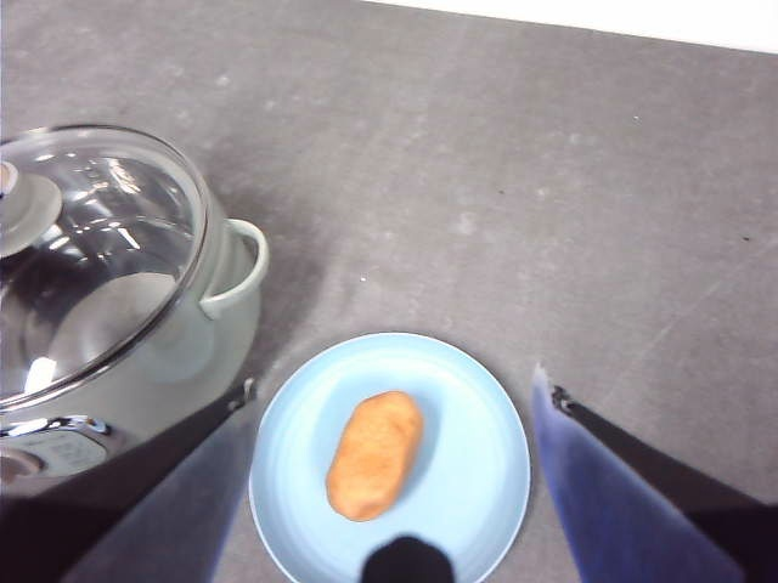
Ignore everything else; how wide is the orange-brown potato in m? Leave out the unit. 0.051
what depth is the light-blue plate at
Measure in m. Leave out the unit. 0.395
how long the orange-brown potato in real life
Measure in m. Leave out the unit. 0.090
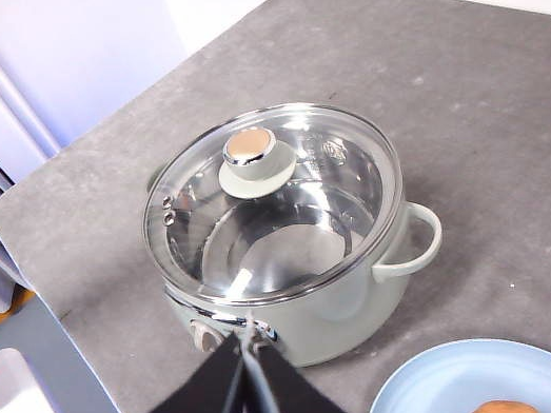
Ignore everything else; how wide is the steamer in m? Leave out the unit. 0.228
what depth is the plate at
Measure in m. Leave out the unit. 0.403
